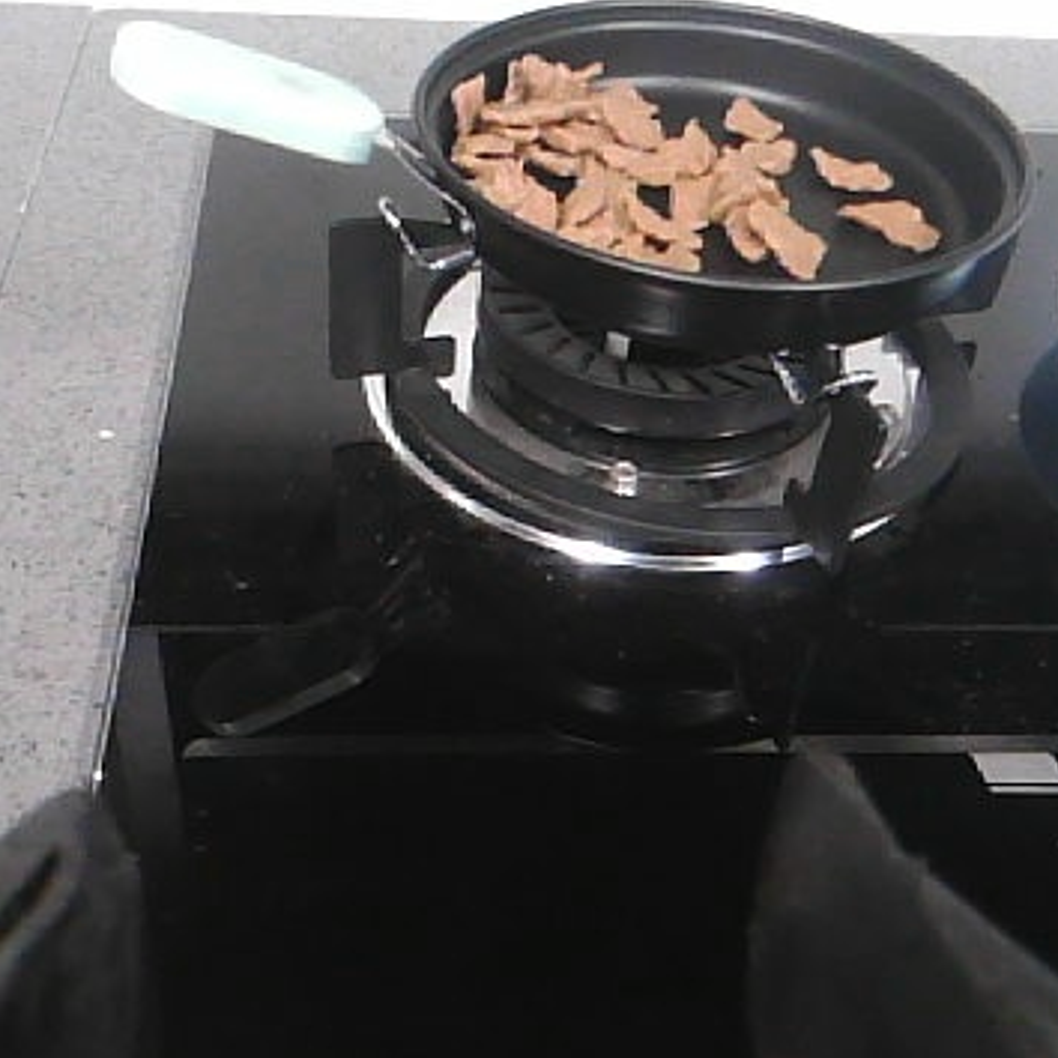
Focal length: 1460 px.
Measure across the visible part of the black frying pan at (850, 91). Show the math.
True size ≈ 21.4 cm
Edge pixels: (138, 96), (1017, 222)
Size in the image = √((1017 − 138)² + (222 − 96)²) = 888 px
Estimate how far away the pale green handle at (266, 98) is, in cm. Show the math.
True size ≈ 6.3 cm
Edge pixels: (114, 51), (380, 134)
Size in the image = √((380 − 114)² + (134 − 51)²) = 279 px
Distance from the camera = focal length × true size ÷ size in the image = 1460 × 6.3 ÷ 279 = 33.0 cm
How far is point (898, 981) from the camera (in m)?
0.093
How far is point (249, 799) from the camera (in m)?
0.332
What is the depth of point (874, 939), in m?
0.097
